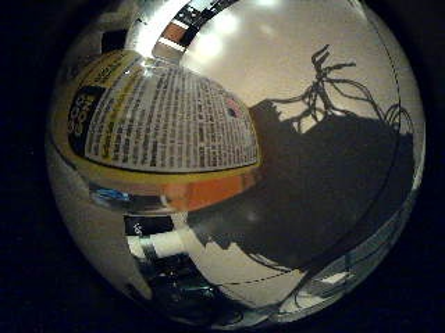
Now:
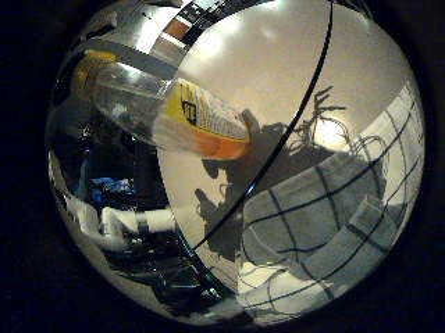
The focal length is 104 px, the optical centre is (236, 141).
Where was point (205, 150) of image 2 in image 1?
moved
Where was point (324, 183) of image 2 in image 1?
moved
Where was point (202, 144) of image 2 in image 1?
moved
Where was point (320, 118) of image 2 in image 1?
moved
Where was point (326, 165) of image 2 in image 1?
moved
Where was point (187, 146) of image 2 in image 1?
moved
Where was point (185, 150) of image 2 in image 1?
moved
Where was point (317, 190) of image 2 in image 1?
moved
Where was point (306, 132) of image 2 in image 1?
moved
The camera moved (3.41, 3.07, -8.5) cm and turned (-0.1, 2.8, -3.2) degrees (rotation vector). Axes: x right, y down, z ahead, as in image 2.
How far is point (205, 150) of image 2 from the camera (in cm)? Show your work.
Match in image 1: it moved, so can't triangulate
Depth by eye: about 8.7 cm
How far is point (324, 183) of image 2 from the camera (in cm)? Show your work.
Match in image 1: it moved, so can't triangulate
Depth by eye: about 7.4 cm
